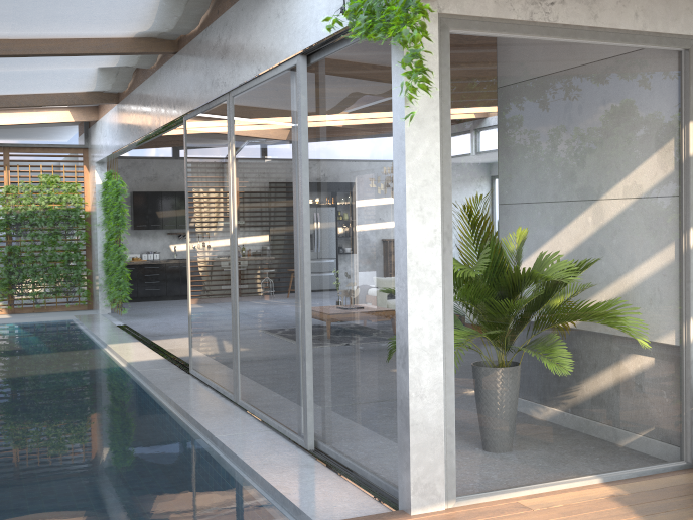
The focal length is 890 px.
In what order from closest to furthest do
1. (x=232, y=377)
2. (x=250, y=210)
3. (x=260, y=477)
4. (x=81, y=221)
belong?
(x=260, y=477), (x=250, y=210), (x=232, y=377), (x=81, y=221)

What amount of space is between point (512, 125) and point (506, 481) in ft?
6.55

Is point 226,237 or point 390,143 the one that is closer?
point 390,143

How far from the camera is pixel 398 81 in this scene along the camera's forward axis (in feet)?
15.4

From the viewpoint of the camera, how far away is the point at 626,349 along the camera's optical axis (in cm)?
531

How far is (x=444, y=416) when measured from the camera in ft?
15.8

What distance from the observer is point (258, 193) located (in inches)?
280

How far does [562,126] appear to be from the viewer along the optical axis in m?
5.09

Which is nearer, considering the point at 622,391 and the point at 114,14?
the point at 622,391

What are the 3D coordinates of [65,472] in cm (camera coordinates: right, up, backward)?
(-188, -143, -606)

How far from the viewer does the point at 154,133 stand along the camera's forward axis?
11.2m

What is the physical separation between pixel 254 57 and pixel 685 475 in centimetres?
434

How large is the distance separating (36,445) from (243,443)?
1627 millimetres

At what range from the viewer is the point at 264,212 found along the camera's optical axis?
697 cm

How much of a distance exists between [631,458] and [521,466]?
783 millimetres

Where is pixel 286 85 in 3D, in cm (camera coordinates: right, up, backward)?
(-43, 125, -639)

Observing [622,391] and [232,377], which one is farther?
[232,377]

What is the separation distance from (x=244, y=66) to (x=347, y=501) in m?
3.78

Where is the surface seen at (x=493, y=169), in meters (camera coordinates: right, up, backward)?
(0.81, 0.50, -4.92)

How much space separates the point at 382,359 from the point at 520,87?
1.74 metres

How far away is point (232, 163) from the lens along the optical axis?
7760mm

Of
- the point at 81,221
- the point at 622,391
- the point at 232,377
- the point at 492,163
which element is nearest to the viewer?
the point at 492,163

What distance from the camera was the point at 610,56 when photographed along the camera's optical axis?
520 cm
